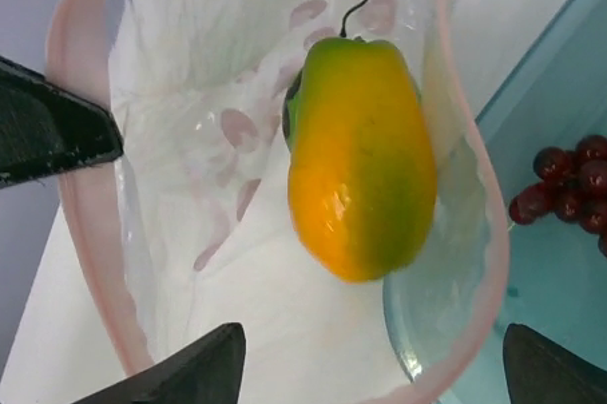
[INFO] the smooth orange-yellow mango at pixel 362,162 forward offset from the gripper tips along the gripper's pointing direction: 8.3 centimetres
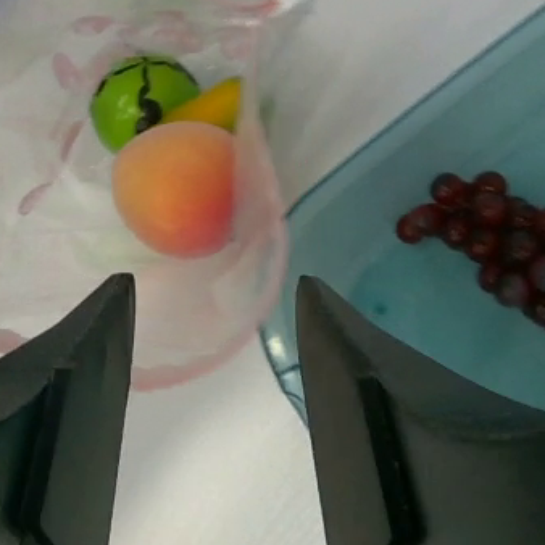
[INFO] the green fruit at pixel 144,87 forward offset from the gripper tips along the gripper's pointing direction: 24.5 centimetres
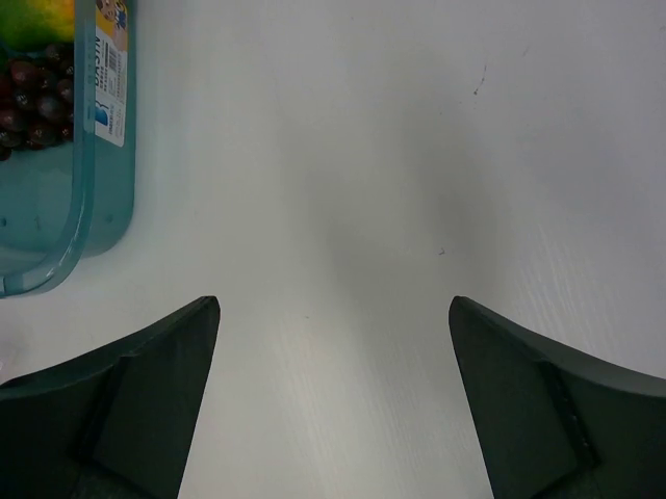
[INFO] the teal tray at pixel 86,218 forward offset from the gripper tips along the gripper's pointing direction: 12.6 centimetres
